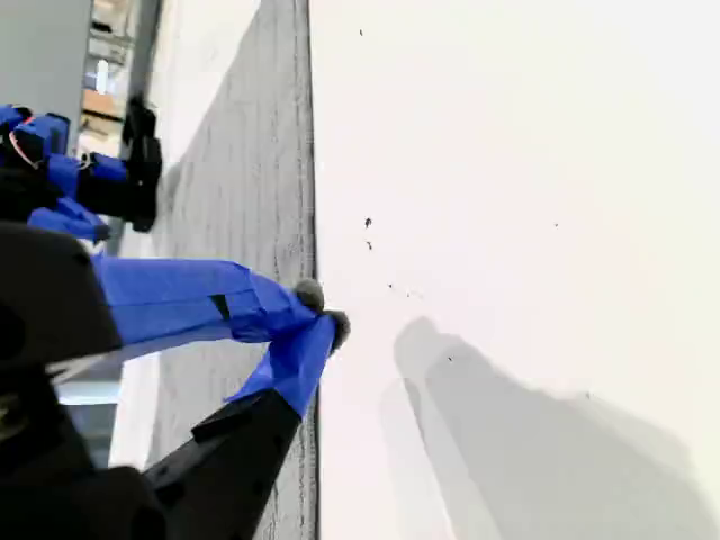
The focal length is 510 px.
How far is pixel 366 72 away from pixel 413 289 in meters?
0.085

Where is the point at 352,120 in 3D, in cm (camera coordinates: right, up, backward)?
(-0.4, 5.5, -18.7)

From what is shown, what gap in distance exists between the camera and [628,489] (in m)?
0.092

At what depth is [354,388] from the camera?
0.170 metres

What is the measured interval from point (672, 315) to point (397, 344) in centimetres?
7.9

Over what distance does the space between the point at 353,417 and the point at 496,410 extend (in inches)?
2.42

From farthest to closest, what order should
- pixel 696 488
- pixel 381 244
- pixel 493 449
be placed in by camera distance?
pixel 381 244 → pixel 493 449 → pixel 696 488

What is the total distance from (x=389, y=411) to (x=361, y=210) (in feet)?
0.226

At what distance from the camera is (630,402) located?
0.094 m

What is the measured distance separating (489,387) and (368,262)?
0.065 m

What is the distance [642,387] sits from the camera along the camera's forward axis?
0.092 metres

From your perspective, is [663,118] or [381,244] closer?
[663,118]

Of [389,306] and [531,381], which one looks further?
[389,306]

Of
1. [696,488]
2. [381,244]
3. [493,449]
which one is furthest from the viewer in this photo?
[381,244]

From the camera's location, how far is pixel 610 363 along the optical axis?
0.322ft

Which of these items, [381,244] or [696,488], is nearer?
[696,488]

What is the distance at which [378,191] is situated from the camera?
6.66 inches

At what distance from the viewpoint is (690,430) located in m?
0.085

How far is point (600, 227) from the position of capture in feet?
0.339

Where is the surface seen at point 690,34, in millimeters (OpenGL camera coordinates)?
(59, 43, -92)

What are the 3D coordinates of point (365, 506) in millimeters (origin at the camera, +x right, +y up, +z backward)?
(0, -74, -160)

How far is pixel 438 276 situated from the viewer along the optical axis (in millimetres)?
141

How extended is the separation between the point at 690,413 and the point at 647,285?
0.076ft
